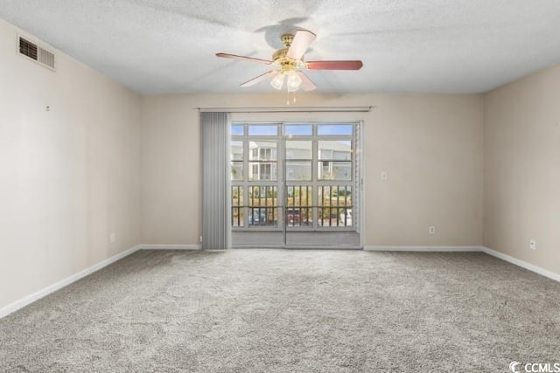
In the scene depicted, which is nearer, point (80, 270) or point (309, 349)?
point (309, 349)

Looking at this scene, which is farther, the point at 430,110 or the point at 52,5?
the point at 430,110

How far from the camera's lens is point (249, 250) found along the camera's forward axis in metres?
4.91

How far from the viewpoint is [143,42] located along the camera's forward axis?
9.92 ft

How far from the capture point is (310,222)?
5926mm

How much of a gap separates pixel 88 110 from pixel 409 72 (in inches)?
157

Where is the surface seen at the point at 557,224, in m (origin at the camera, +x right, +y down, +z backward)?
(3.22, 0.45, -3.55)

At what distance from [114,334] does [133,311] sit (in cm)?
40

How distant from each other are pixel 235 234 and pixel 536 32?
5203 mm

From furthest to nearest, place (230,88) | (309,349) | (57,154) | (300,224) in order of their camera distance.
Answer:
(300,224), (230,88), (57,154), (309,349)

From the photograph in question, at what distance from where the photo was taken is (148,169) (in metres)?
4.98

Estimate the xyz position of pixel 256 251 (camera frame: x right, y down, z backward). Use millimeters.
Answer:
(-368, 1028, -4871)

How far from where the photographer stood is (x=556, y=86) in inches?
140

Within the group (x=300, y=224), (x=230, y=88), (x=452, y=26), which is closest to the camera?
(x=452, y=26)

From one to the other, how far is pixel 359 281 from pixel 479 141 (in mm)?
3207

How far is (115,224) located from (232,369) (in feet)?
10.6

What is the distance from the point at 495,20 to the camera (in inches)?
101

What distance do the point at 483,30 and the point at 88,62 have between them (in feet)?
13.6

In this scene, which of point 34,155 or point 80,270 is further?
point 80,270

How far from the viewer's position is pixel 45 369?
1.83 meters

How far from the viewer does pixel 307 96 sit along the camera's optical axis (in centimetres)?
481

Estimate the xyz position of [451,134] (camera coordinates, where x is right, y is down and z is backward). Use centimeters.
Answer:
(271, -83, -485)

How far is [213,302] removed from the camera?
2848 millimetres
